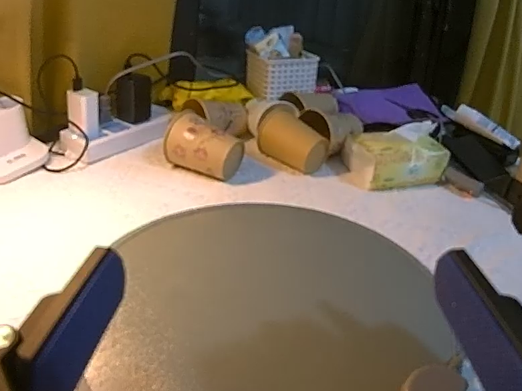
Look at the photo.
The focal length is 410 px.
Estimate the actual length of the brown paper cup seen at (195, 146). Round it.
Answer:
Around 10 cm.
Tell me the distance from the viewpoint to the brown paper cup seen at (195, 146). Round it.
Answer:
Around 49 cm.
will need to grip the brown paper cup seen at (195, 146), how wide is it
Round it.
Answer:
Around 6 cm.
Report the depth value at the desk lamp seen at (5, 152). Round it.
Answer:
Around 45 cm.
